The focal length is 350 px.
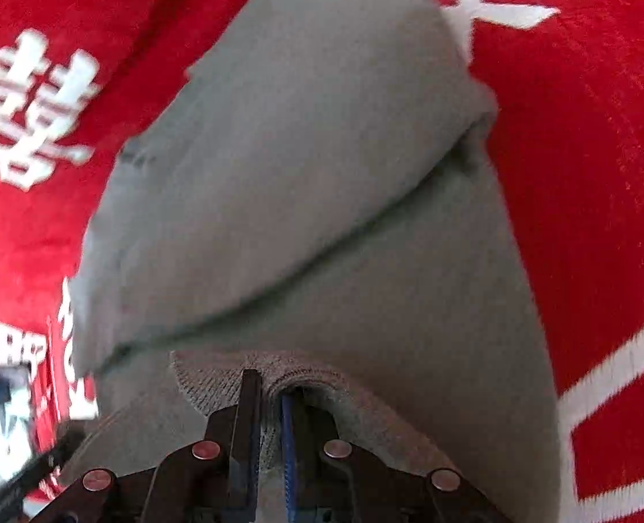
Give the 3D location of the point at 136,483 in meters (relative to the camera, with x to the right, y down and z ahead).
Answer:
(-0.043, 0.053, 0.064)

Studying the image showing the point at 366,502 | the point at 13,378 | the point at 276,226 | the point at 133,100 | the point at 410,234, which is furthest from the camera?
the point at 13,378

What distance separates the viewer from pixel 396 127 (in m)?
0.138

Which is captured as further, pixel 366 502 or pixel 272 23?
pixel 272 23

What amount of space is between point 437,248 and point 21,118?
0.365m

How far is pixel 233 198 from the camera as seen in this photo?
196 mm

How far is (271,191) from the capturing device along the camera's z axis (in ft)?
0.585

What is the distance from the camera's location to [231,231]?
19.4 centimetres

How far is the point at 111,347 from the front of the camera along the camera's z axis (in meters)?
0.272

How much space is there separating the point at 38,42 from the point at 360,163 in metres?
0.279

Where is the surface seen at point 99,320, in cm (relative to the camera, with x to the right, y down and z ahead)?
(-21.4, 5.5, 28.9)

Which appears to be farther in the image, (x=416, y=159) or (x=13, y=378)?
(x=13, y=378)

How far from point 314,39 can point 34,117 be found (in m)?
0.272

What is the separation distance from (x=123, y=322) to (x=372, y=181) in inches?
9.35

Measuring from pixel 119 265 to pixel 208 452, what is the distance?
26.3cm

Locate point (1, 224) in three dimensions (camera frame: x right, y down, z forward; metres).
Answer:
(-0.412, -0.061, 0.319)

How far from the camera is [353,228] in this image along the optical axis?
0.147m

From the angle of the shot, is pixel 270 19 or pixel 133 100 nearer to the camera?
pixel 270 19

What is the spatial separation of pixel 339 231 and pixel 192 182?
0.132 metres

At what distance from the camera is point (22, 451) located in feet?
2.645

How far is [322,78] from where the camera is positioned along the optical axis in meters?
0.161

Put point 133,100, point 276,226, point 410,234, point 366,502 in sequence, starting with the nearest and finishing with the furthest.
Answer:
point 366,502
point 410,234
point 276,226
point 133,100

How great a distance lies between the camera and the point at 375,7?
0.474 ft
